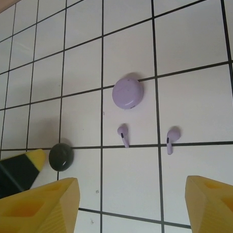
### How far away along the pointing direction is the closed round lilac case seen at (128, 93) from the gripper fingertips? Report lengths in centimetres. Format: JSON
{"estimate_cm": 21.0}

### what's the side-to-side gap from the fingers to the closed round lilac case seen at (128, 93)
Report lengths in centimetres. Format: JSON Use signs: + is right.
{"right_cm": -0.2}

